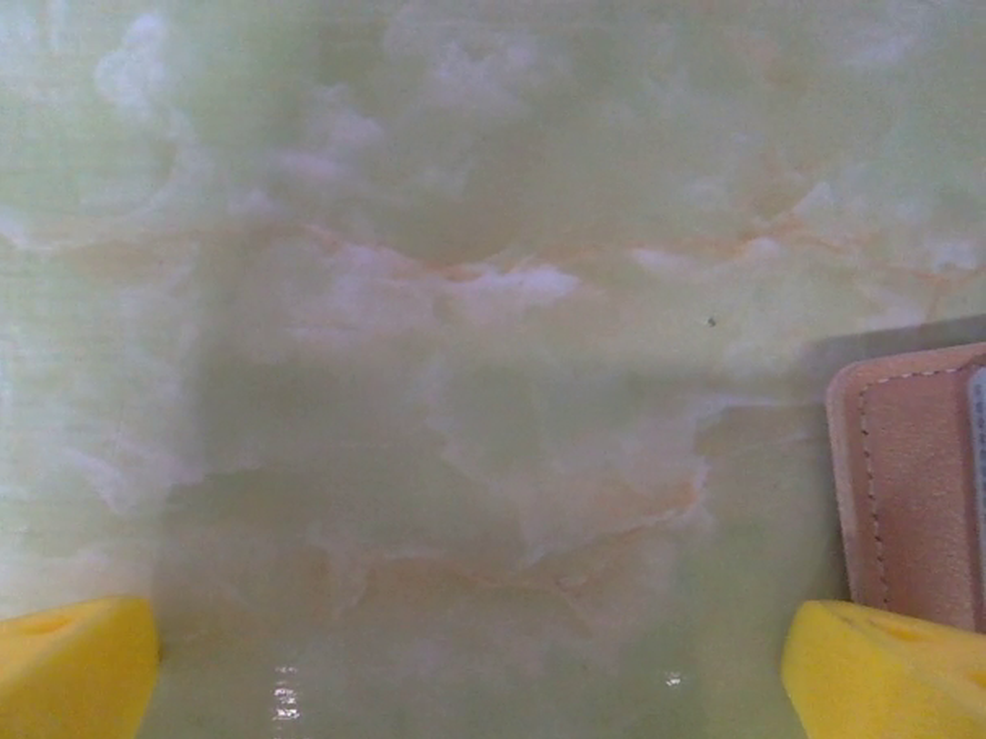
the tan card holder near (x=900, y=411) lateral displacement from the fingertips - Right: 6.0 cm.
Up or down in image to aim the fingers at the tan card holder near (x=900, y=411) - Up.
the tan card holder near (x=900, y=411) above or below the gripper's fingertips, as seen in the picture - Above.
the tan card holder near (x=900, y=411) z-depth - 8.9 cm.
